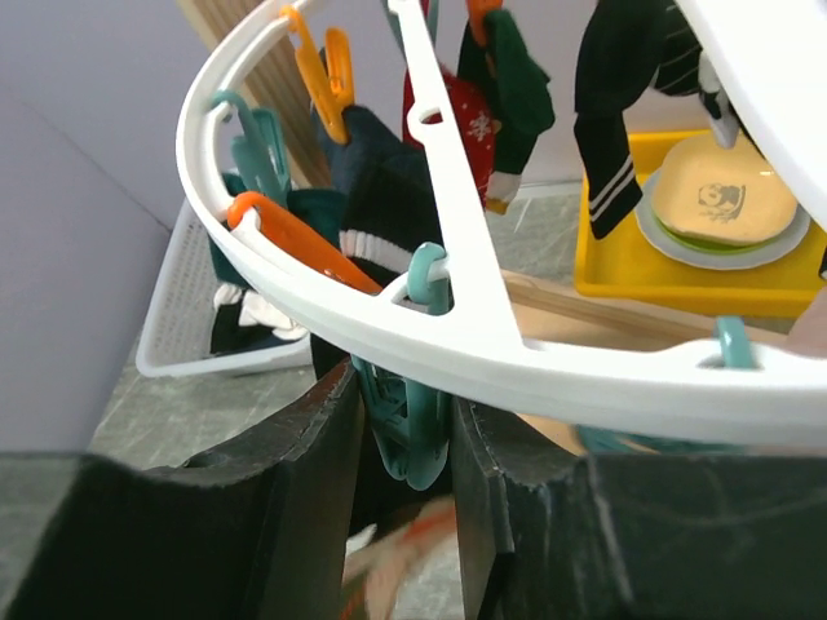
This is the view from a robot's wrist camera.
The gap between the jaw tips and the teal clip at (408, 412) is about 2.1 centimetres.
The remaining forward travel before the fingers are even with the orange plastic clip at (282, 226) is 2.3 centimetres.
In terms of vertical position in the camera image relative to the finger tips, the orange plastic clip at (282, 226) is further up.
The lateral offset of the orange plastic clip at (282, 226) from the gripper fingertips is 3.3 centimetres left.
